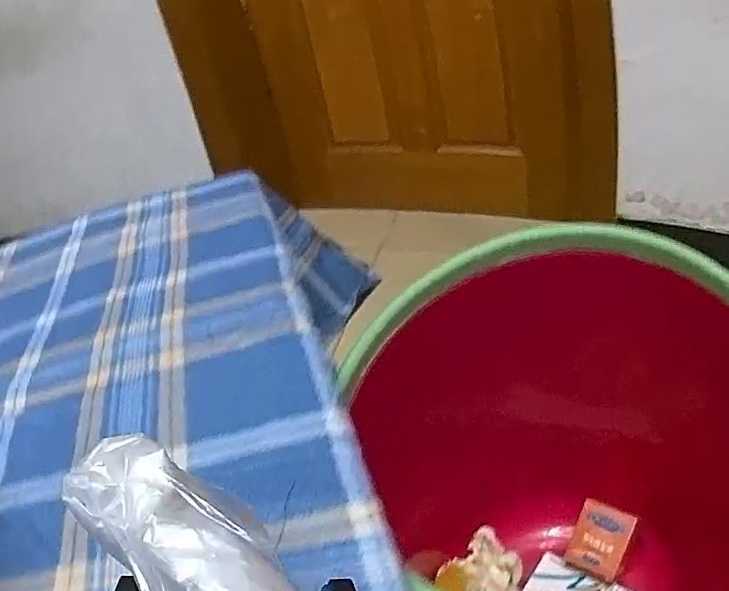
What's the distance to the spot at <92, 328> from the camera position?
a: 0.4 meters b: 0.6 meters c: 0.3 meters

c

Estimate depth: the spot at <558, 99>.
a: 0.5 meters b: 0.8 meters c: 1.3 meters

c

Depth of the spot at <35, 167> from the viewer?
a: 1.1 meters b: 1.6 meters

b

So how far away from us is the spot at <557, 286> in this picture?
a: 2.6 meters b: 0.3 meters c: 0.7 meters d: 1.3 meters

b

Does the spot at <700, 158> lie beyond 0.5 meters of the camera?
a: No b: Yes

b

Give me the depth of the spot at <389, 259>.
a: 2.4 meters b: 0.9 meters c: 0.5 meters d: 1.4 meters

d

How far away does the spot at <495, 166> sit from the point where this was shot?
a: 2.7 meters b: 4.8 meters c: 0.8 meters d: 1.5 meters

d

